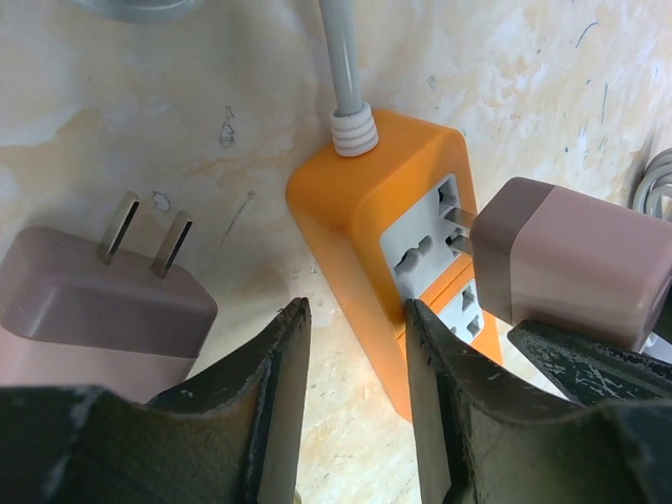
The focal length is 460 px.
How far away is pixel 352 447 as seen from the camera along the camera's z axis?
8.58 inches

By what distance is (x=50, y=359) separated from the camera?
0.09 metres

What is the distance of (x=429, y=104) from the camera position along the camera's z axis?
0.16 meters

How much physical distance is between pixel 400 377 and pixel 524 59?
0.14 meters

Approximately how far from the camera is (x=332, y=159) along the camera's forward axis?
134 mm

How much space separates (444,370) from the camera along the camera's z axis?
0.09 metres

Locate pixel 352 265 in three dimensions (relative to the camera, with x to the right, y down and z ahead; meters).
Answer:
(0.005, 0.004, 0.129)

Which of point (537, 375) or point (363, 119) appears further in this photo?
point (537, 375)

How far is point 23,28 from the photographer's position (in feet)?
0.29

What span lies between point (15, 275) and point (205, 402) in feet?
0.16

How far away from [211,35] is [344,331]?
11.6 cm

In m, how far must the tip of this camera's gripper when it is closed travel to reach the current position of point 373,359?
0.04

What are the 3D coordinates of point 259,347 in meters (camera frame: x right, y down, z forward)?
(-0.017, 0.021, 0.102)

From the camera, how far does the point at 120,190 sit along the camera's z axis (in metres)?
0.11

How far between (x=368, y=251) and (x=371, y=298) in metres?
0.02

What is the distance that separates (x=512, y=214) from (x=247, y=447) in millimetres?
84

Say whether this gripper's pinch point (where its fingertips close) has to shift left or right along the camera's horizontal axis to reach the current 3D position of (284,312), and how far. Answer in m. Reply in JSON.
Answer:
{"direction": "left", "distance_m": 0.022}

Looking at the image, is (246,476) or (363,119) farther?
(363,119)

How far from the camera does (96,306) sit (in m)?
0.09

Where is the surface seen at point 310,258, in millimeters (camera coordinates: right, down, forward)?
(-9, 2, 156)

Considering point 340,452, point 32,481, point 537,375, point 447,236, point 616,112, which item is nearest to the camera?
point 32,481

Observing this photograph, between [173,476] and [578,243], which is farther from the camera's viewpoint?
[578,243]

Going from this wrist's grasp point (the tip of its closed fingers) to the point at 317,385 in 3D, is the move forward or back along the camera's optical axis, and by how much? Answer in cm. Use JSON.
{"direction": "forward", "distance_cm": 3.5}

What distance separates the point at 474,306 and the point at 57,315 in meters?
0.14

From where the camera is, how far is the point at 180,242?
12.2 cm

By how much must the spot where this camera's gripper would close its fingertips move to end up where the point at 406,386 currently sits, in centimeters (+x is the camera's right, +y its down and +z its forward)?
(2.0, 3.1, 2.1)

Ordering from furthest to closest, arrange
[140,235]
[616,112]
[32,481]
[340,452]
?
[616,112], [340,452], [140,235], [32,481]
